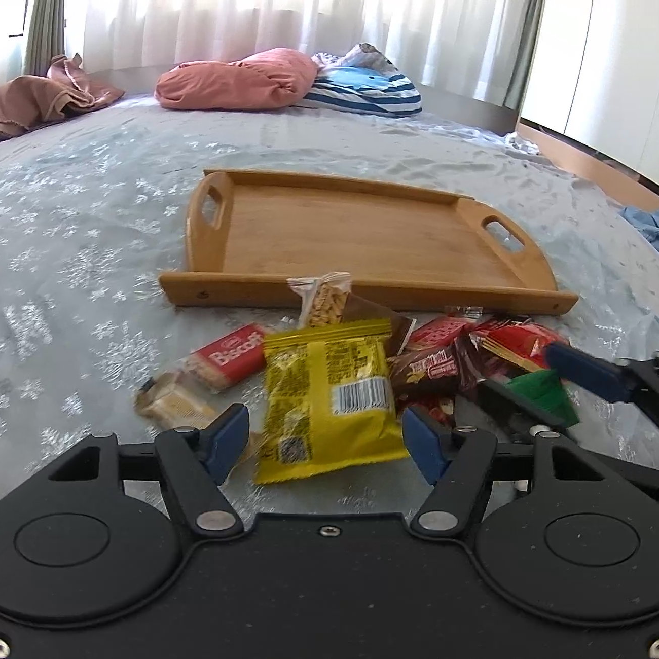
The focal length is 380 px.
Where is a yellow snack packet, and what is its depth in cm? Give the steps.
Pixel: (330, 408)
Endpoints: (268, 408), (392, 392)
Apparent size = √((392 − 268)² + (408 − 392)²) = 125 px
Actual size ≈ 6.3 cm
Depth = focal length × actual size ÷ apparent size = 380 × 6.3 ÷ 125 = 19.2 cm
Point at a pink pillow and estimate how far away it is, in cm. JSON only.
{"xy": [270, 78], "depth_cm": 97.6}
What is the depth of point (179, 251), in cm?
30.5
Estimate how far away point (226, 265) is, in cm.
30.0
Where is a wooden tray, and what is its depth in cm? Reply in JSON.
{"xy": [414, 248], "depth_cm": 37.9}
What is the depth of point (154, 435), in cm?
17.2
